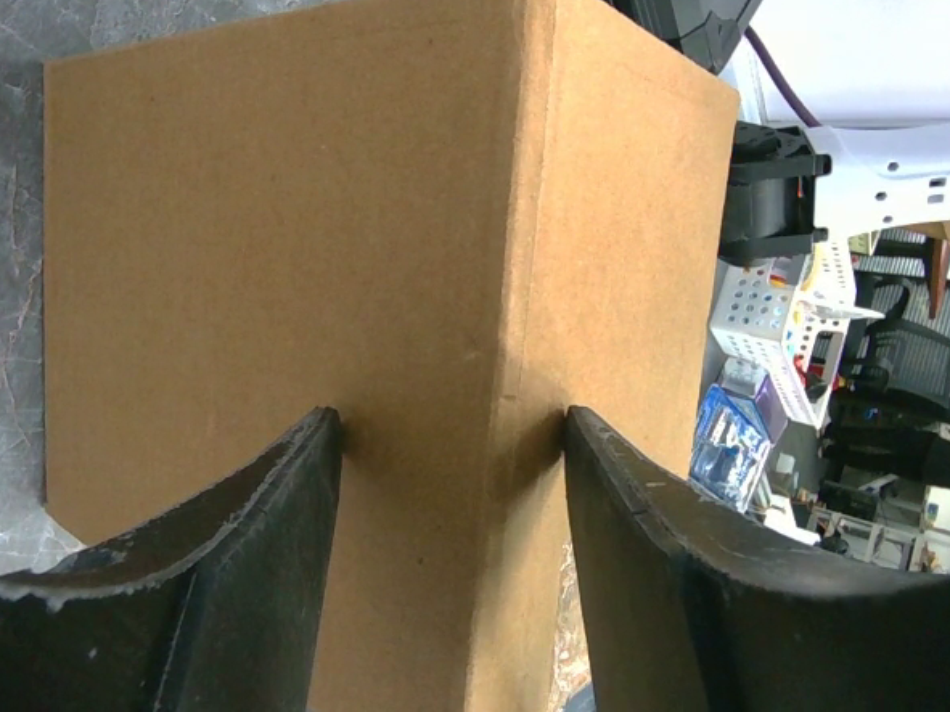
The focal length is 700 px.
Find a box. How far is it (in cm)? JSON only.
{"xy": [388, 188], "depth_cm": 13.1}
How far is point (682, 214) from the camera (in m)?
0.170
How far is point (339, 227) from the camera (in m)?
0.140
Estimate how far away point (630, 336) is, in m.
0.157
